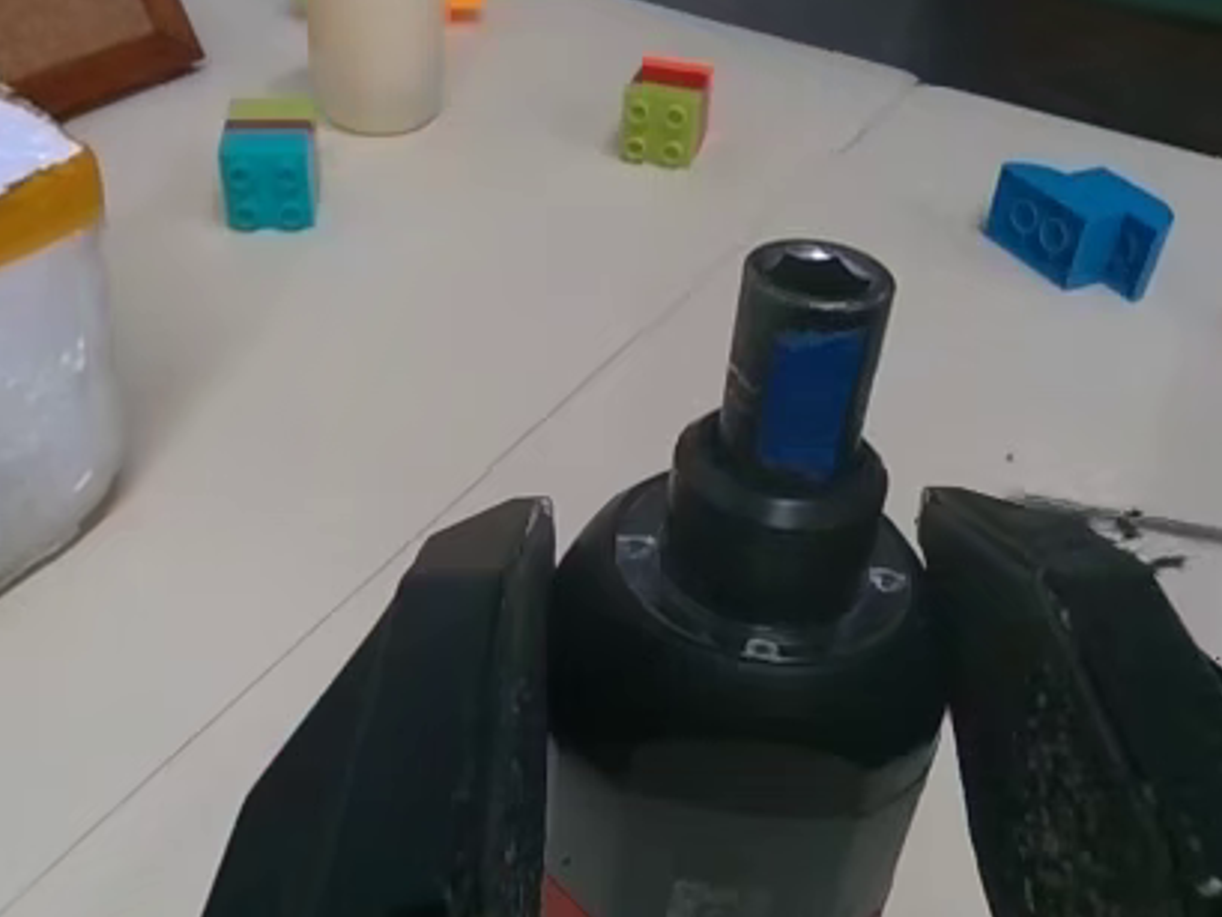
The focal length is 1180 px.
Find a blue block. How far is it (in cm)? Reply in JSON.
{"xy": [267, 165], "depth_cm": 42.8}
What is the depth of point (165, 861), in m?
0.24
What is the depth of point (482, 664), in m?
0.07
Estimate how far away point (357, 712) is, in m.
0.07
